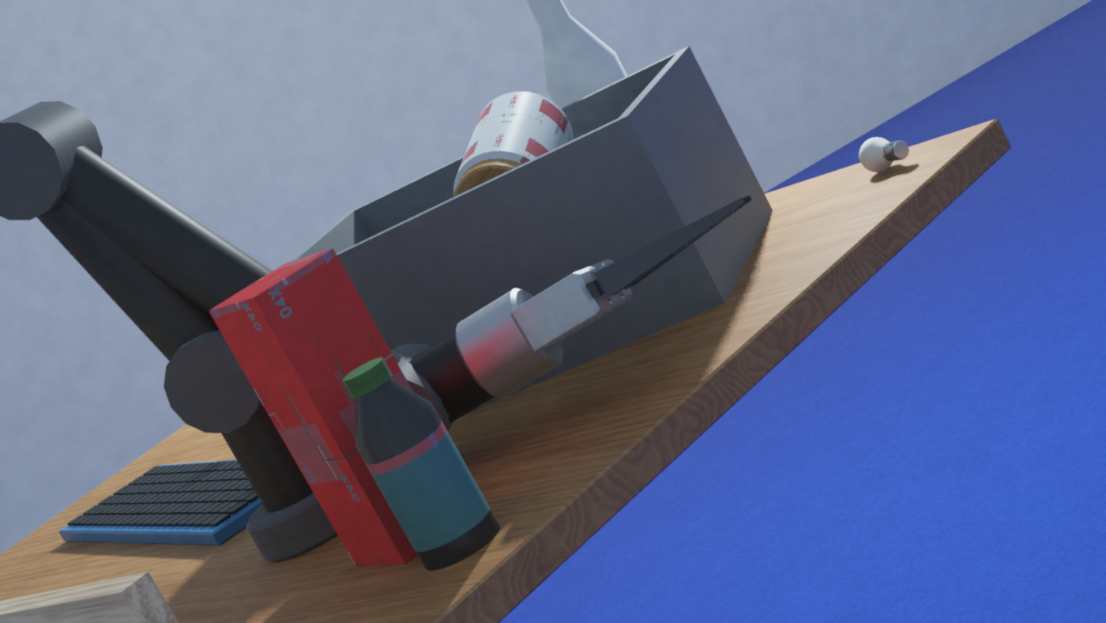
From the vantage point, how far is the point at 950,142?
172.9 cm

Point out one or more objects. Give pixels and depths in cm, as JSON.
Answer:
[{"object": "bottle", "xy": [418, 469], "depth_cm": 129.7}, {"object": "box", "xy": [308, 394], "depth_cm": 133.9}]

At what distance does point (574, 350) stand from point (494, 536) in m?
0.351

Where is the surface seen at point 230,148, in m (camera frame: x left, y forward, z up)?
(0.823, 5.092, 0.416)

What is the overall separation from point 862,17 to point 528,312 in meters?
4.228

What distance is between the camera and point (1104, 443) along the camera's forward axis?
272.6cm

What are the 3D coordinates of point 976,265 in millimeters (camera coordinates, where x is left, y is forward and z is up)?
(-809, 3815, 88)

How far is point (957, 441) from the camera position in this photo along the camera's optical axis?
3.007m

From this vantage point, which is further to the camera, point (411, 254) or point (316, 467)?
point (411, 254)

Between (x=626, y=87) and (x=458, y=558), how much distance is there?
64.3cm

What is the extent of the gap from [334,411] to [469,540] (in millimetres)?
130

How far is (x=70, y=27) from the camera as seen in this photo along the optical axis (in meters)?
4.970

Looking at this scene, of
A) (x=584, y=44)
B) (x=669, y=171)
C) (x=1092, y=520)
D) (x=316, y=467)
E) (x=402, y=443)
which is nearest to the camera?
(x=402, y=443)

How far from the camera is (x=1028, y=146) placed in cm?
447.0

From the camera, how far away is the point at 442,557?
1311mm

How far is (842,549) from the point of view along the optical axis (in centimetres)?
284.1

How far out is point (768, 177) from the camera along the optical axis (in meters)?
5.468

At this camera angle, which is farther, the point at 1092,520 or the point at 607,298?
the point at 1092,520
